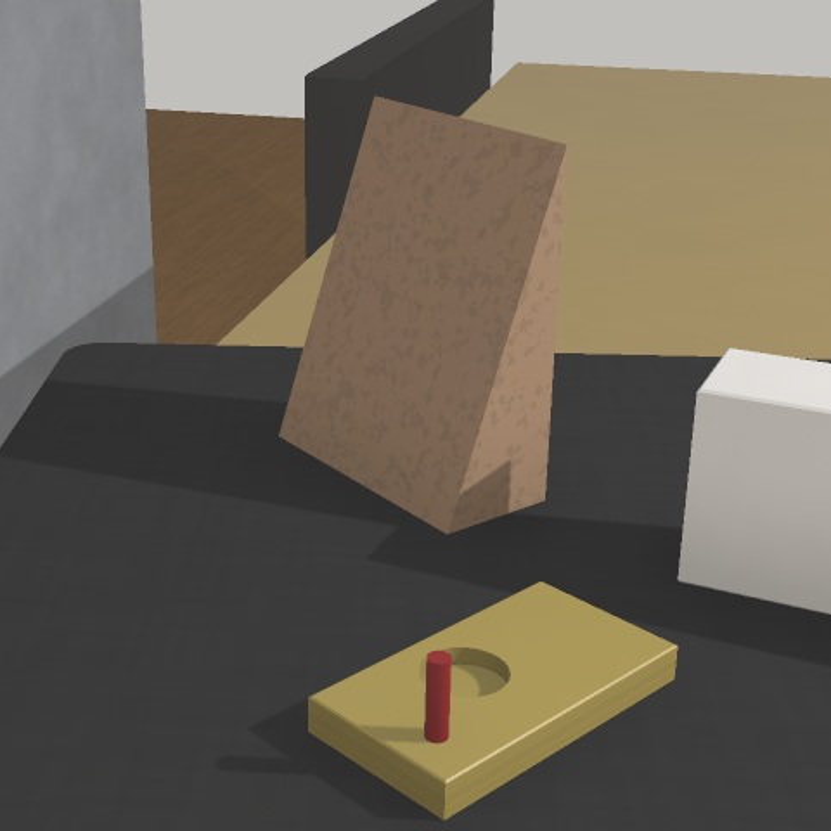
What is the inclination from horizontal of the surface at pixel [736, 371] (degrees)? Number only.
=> 0
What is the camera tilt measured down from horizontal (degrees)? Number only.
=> 23
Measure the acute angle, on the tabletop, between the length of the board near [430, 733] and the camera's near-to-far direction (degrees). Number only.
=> 44
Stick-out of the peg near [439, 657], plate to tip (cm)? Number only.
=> 2
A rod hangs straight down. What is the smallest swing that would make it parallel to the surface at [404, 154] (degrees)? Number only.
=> 20
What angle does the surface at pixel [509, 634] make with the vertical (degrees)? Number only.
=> 90
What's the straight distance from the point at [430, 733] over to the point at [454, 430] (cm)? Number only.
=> 14
